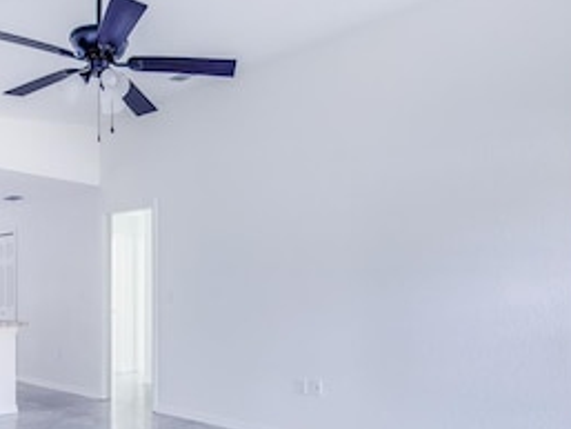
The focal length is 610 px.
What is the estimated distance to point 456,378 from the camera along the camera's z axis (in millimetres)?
3990

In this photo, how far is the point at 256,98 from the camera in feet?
17.4

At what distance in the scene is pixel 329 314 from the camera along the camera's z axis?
463 cm

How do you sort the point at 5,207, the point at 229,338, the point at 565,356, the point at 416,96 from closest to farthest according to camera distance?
1. the point at 565,356
2. the point at 416,96
3. the point at 229,338
4. the point at 5,207

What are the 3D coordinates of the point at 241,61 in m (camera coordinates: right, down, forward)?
(-0.39, -1.16, 5.02)

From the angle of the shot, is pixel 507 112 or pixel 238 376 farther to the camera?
pixel 238 376

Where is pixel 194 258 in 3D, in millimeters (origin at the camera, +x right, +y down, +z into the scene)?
(-866, 422, 5622)

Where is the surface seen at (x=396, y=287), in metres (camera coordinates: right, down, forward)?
(0.72, 0.52, 4.33)

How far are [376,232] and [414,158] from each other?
54 centimetres

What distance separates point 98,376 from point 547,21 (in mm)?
5197

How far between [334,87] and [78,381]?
4.40 meters

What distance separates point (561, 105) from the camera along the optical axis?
388 cm

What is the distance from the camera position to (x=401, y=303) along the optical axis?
14.1 feet

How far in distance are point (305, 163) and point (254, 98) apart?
797mm

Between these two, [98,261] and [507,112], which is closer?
[507,112]

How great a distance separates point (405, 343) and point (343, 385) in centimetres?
59

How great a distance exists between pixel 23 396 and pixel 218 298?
116 inches

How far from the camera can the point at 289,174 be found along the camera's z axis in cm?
502

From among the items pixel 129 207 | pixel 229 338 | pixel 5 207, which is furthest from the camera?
pixel 5 207

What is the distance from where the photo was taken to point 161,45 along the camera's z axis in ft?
14.1

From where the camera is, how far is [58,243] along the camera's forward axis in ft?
23.2

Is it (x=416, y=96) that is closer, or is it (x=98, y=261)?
(x=416, y=96)

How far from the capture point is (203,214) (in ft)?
18.4
